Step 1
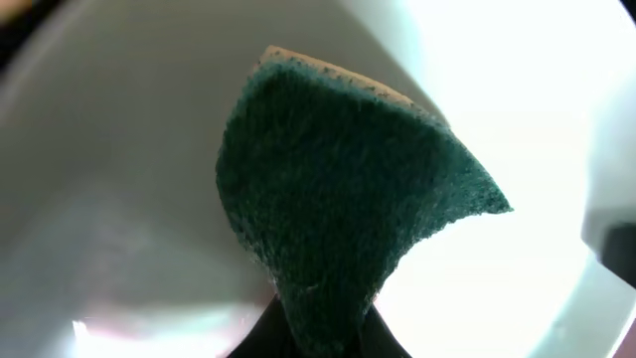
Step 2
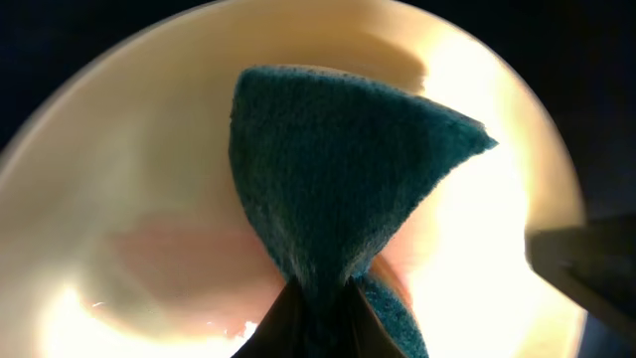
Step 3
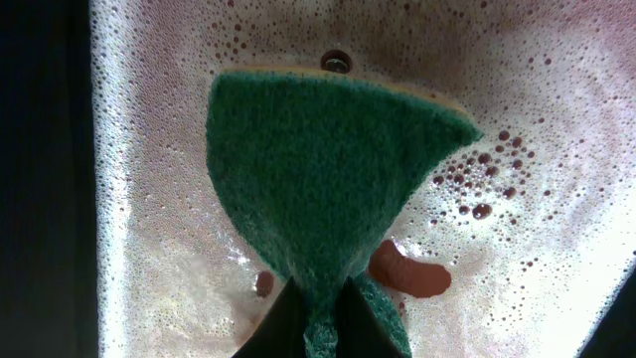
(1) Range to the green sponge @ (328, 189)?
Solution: 81 mm
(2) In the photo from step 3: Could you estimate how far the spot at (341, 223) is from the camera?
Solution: 83 mm
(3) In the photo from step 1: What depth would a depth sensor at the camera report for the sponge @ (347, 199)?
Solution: 71 mm
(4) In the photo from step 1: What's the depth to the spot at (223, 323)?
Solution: 97 mm
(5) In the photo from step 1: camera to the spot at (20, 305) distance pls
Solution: 77 mm
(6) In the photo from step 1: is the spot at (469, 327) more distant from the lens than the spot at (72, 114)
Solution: yes
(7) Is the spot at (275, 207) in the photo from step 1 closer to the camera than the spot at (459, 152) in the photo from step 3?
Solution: yes
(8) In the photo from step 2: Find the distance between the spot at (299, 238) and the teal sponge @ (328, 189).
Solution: 14 mm
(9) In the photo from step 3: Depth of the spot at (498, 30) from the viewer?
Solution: 85 mm
